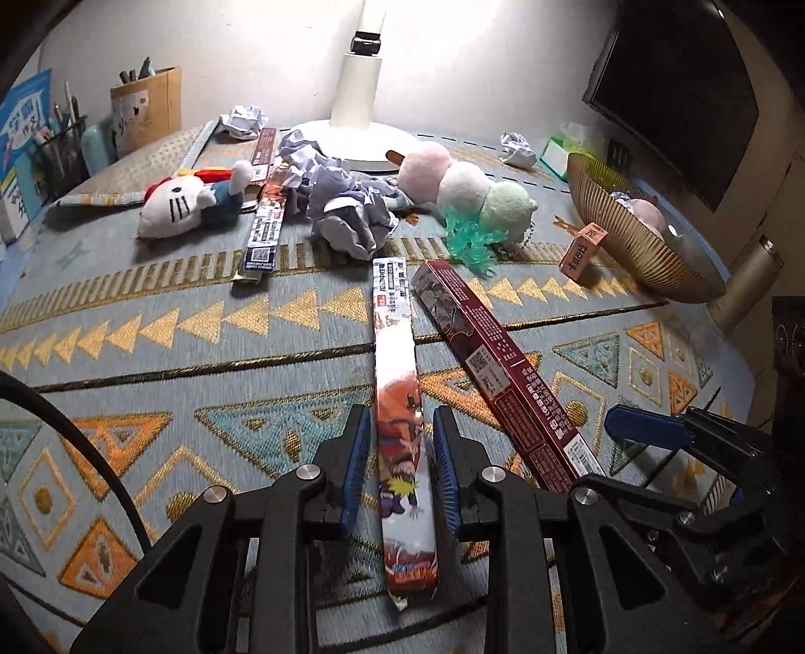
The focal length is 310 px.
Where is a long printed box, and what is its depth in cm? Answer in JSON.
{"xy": [532, 416], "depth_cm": 12.8}
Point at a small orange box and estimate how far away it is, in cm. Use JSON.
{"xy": [588, 239], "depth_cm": 20.7}
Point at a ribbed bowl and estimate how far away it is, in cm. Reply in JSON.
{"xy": [647, 259], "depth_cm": 21.6}
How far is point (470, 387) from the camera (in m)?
0.150
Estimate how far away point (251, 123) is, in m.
0.271
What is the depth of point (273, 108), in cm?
30.6
